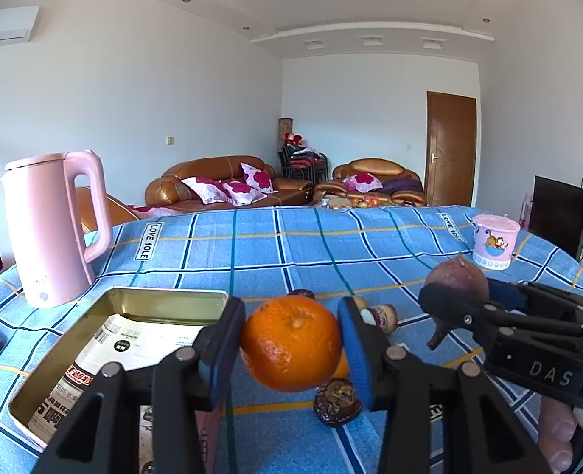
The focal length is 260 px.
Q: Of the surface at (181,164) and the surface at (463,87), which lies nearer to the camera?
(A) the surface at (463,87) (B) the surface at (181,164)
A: B
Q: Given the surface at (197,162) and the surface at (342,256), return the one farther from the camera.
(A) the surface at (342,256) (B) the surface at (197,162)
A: B
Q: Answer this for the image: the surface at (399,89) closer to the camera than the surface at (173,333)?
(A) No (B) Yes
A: A
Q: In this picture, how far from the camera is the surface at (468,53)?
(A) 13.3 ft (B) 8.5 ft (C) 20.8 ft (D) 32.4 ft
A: B
